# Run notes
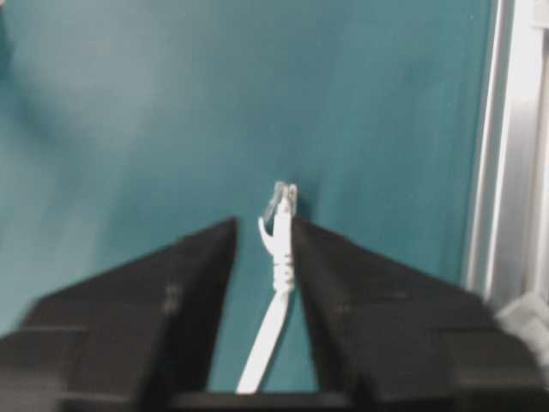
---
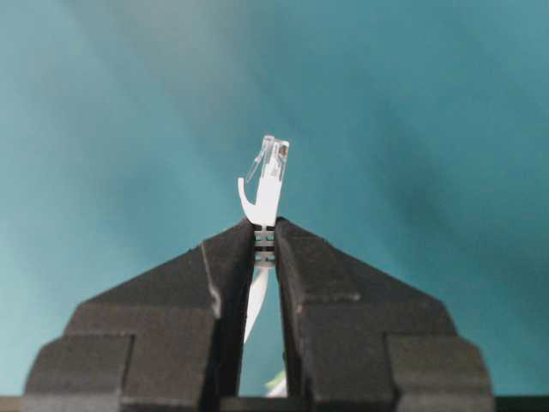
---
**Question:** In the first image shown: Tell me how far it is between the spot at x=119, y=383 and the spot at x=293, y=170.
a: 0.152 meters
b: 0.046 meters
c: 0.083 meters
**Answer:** a

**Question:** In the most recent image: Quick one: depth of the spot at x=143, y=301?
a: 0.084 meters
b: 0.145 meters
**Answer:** a

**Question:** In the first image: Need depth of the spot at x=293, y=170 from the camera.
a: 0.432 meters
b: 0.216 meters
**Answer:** b

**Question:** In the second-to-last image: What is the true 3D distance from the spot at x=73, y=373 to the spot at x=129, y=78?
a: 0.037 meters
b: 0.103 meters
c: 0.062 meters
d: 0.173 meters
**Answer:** d

